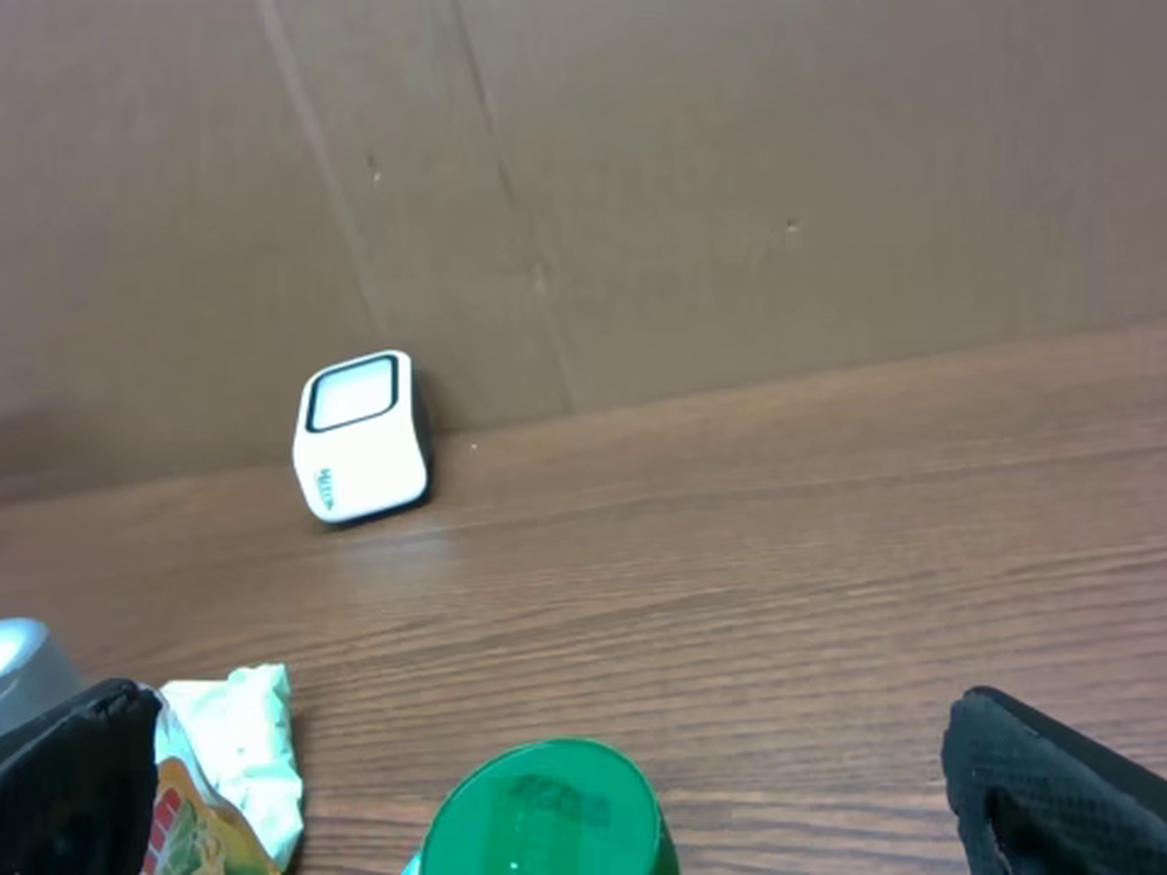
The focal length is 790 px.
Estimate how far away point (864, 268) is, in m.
0.567
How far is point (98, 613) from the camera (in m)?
0.559
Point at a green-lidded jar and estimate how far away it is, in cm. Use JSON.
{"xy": [553, 813], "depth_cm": 20.9}
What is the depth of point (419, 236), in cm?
62.1
